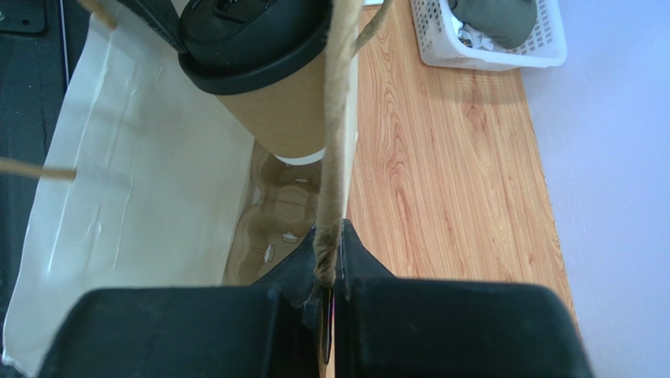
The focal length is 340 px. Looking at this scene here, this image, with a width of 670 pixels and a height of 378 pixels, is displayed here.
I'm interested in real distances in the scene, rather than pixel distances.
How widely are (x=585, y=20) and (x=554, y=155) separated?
23.0cm

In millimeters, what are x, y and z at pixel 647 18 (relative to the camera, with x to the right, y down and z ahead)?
(459, -243, 490)

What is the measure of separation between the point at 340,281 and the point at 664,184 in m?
0.638

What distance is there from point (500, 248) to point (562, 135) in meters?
0.242

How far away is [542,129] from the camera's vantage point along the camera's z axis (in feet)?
2.121

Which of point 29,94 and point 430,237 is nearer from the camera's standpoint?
point 29,94

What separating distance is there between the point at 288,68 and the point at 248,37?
0.021 meters

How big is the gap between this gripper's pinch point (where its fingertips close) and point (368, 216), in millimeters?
334

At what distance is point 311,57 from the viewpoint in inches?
6.17

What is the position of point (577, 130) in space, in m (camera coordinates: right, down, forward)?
(0.433, -0.098, 0.589)

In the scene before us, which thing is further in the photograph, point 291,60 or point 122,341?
point 291,60

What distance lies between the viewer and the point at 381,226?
48.5cm

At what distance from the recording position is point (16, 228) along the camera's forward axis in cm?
31.7

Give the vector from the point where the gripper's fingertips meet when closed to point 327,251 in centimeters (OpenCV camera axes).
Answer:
(0.0, 0.2, -4.6)

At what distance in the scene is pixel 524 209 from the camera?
24.11 inches

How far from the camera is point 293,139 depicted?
8.30 inches

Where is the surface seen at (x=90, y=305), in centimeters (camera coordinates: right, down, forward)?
(-2.4, 1.2, 3.3)

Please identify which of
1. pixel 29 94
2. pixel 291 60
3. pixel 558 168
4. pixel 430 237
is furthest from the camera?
pixel 558 168

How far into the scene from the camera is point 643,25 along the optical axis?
494mm

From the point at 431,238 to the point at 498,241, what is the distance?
143 mm

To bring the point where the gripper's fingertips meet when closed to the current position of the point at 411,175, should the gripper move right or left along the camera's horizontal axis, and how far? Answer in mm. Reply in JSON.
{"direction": "right", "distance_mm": 125}

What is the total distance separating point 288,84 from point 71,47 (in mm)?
342

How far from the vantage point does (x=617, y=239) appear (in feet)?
1.806

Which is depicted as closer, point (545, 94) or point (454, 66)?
point (454, 66)

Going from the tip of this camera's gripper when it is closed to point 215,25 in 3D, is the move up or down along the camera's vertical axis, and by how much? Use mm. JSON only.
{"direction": "up", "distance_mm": 90}

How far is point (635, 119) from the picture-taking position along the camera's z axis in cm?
51.4

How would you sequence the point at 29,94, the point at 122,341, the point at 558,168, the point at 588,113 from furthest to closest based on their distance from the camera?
the point at 558,168, the point at 588,113, the point at 29,94, the point at 122,341
